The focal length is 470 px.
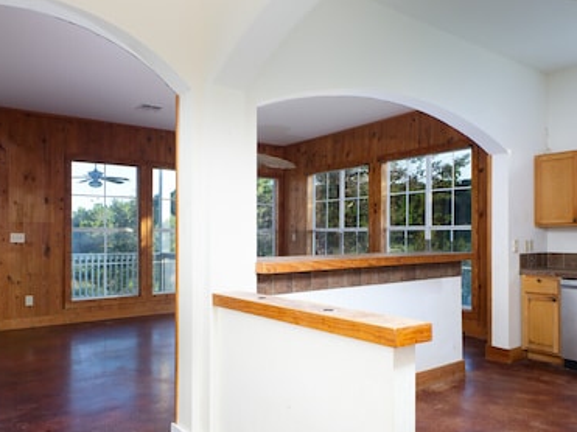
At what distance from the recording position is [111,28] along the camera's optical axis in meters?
2.20

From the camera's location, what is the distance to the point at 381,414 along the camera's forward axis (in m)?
1.51

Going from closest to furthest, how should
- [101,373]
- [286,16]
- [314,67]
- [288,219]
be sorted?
[286,16], [314,67], [101,373], [288,219]

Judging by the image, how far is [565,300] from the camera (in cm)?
417

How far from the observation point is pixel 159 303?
6617 millimetres

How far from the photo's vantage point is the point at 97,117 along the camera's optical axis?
239 inches

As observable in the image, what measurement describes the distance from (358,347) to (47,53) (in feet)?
12.3

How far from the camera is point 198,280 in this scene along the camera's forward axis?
244 cm

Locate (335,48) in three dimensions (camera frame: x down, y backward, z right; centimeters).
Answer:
(-108, -308, 30)

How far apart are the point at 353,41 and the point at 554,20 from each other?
5.58ft

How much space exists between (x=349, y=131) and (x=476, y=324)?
326cm

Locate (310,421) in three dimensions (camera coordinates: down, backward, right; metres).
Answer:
(0.80, -1.81, 0.08)

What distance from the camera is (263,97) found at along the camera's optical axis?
2689 millimetres

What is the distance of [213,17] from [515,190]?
335 cm

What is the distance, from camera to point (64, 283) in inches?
233

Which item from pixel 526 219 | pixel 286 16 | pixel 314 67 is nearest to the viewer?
pixel 286 16

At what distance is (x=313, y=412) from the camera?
1.79 meters

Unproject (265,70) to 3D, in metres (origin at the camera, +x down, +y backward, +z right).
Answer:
(-0.83, -2.70, -0.14)

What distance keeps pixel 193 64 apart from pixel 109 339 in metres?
3.67

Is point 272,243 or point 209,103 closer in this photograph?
point 209,103

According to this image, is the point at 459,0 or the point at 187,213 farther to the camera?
the point at 459,0

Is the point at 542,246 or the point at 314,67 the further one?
the point at 542,246

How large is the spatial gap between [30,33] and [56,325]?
3.62 metres
